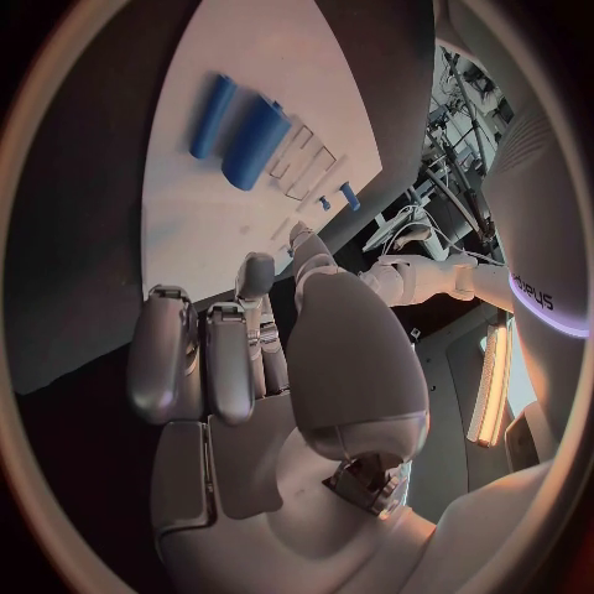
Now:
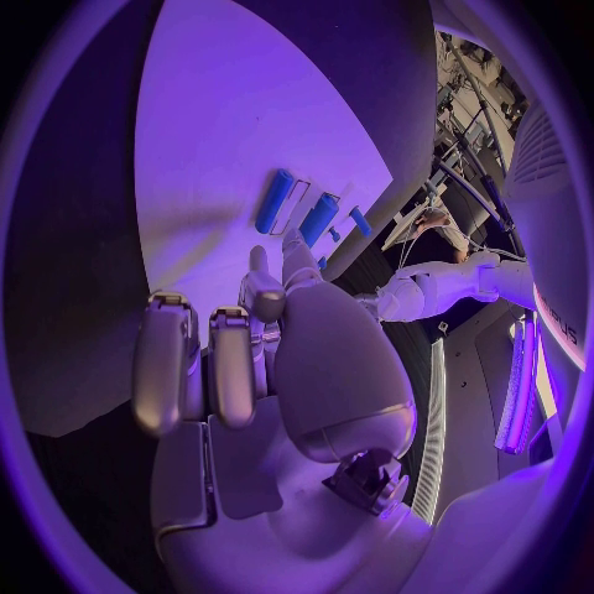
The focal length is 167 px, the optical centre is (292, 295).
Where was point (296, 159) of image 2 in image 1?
[305, 111]
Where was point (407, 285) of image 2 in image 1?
[388, 270]
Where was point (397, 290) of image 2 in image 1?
[379, 273]
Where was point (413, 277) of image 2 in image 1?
[395, 265]
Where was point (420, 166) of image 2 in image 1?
[408, 165]
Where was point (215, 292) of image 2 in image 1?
[207, 231]
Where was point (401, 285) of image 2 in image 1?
[382, 270]
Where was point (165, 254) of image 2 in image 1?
[172, 160]
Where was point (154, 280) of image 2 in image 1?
[153, 187]
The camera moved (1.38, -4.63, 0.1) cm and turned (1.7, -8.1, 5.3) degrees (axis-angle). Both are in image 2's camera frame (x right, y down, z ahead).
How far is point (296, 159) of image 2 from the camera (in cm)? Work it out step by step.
Same point in image 1: (305, 111)
Lens distortion: too large to triangulate
Depth ≈ 12.2 cm
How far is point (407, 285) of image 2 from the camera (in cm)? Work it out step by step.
Same point in image 1: (388, 270)
Lens distortion: too large to triangulate
Depth ≈ 33.9 cm
